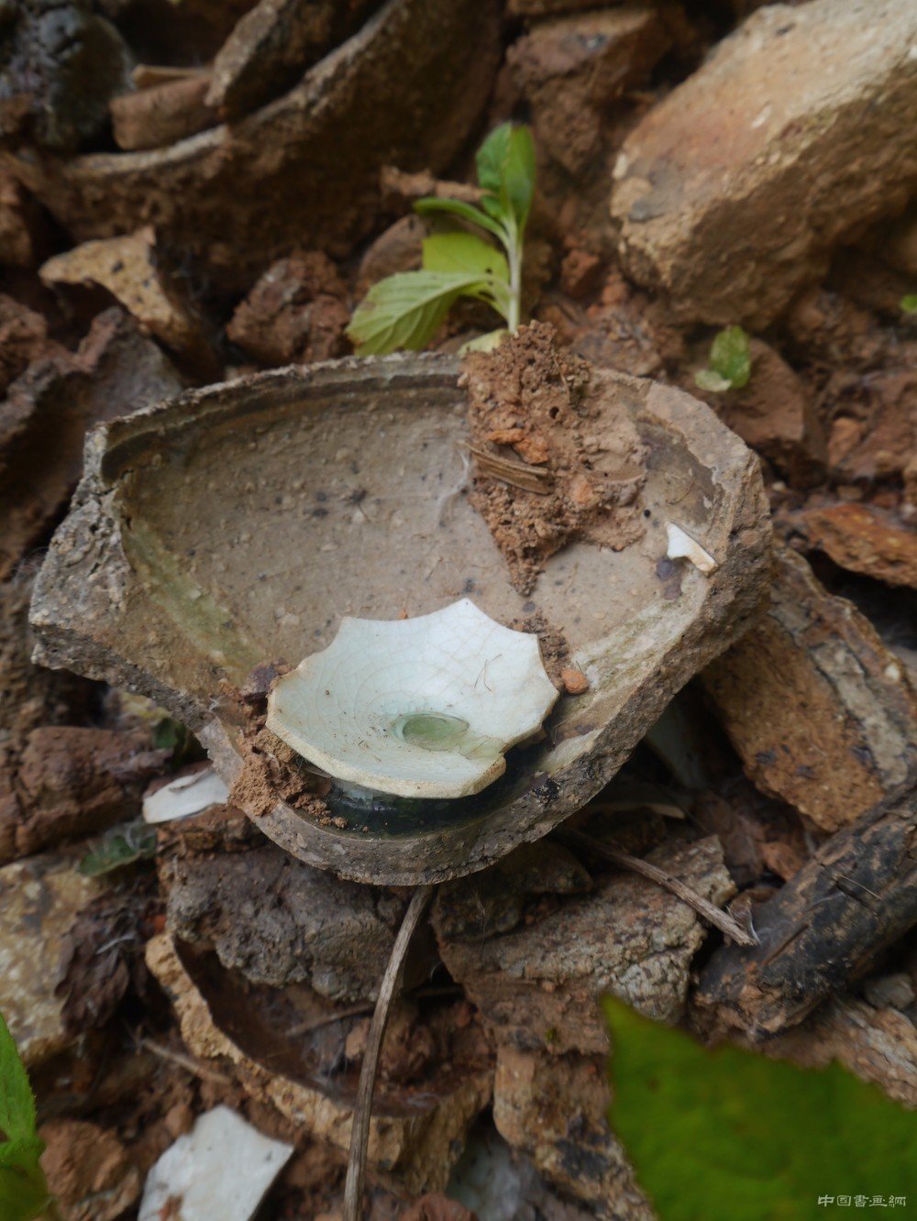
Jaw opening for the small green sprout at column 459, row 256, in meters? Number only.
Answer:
0.044
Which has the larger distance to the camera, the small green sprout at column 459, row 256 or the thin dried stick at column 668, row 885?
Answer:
small green sprout
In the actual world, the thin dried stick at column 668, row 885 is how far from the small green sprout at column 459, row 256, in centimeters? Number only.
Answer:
19.3
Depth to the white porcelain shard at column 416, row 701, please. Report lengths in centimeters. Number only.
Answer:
20.9
